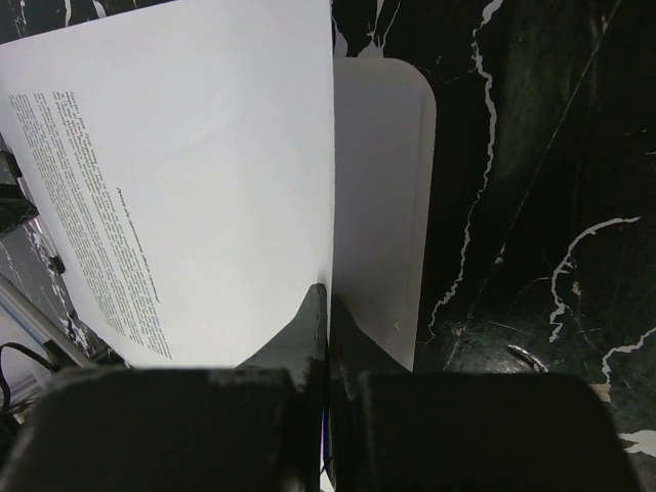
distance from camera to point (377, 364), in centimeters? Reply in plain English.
From where the picture was taken, point (377, 364) is about 7.7 cm away.
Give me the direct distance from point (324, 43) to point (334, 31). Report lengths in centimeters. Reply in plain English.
The Euclidean distance from point (324, 43) to point (334, 31) measures 0.4 cm.
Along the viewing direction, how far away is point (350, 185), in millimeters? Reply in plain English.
From the viewpoint of this photo, point (350, 185) is 121 mm away.
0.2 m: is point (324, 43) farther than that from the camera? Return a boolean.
False
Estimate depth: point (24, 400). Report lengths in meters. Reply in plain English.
The z-distance from the camera to point (24, 400) is 0.717 m.
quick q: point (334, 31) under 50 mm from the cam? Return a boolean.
False
